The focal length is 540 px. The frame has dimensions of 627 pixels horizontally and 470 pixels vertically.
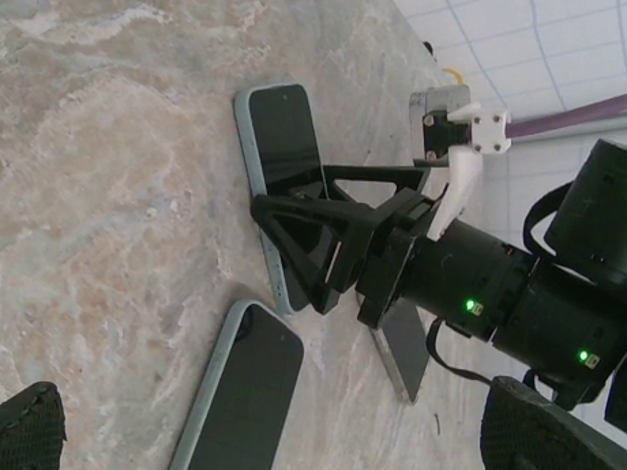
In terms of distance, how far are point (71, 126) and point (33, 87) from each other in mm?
22

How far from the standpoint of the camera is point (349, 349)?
0.43 meters

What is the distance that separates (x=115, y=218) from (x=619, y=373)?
252 mm

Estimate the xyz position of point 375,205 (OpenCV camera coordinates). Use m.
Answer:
(0.055, -0.027, 0.488)

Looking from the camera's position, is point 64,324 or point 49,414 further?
point 64,324

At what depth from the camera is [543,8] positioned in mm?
586

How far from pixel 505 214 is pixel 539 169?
0.08 metres

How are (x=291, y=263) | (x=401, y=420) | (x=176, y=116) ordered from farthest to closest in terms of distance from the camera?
(x=401, y=420)
(x=291, y=263)
(x=176, y=116)

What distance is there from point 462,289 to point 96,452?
0.20 meters

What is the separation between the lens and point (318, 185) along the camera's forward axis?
0.38 m

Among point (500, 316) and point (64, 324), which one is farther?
point (500, 316)

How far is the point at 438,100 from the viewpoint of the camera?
27.8 centimetres

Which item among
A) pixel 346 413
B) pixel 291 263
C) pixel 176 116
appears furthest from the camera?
pixel 346 413

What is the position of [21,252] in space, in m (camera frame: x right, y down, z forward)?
(-0.118, 0.007, 0.206)

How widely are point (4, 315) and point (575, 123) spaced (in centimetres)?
79.6

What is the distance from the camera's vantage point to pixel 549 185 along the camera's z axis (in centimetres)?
81.7

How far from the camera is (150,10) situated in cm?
27.0

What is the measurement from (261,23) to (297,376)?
24.1 centimetres

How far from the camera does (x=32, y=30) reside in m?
0.21

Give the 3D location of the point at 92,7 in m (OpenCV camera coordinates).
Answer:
(-0.104, -0.107, 0.239)

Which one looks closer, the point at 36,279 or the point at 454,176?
the point at 36,279

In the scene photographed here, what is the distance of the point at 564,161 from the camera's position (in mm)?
813

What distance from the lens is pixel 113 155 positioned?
24.6 centimetres
